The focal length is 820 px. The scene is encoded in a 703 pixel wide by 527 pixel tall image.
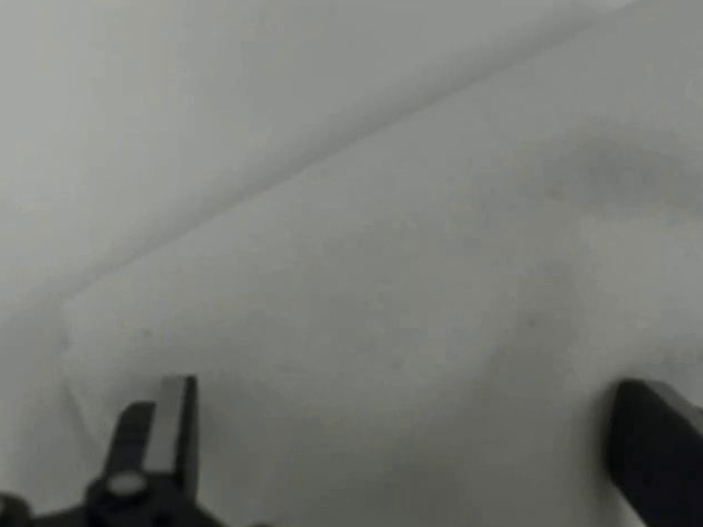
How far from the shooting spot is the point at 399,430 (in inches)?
6.58

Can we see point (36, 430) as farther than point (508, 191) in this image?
Yes

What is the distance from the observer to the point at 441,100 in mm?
178

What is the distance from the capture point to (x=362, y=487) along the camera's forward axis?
0.167m

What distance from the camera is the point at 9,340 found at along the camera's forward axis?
0.623ft

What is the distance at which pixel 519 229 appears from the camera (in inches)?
6.63

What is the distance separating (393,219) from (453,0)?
5.9cm

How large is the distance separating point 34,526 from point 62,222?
101 millimetres

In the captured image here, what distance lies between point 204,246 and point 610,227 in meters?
0.081

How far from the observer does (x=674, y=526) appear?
5.87 inches

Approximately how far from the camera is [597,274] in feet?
0.559

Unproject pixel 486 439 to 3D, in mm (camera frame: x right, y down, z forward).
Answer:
(27, 36, 170)

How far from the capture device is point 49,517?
0.359ft

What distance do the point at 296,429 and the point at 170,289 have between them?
3.8 centimetres

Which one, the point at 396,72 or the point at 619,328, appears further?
the point at 396,72

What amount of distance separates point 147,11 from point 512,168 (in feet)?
0.298

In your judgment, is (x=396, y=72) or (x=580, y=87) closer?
(x=580, y=87)

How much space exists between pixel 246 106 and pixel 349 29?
29 mm

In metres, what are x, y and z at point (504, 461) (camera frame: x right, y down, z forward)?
(0.031, 0.041, 0.171)

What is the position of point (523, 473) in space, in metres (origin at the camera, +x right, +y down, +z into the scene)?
(0.035, 0.043, 0.171)

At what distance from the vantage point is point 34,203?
7.47 inches
